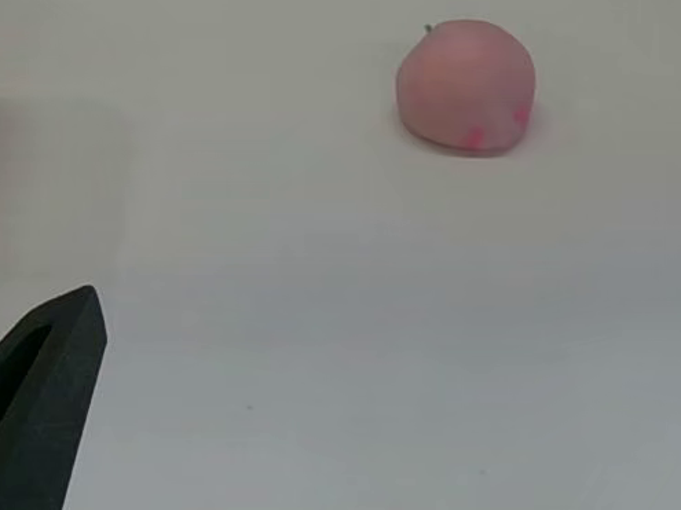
**distance from the peach at pixel (467, 83) to the table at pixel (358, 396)?
A) 5.5 cm
B) 28.5 cm
C) 16.4 cm
D) 9.5 cm**
C

**What's the peach's width?
A) 6.5 cm
B) 10.0 cm
C) 15.4 cm**
A

**distance camera the table
A) 31.6 cm
B) 61.2 cm**
A

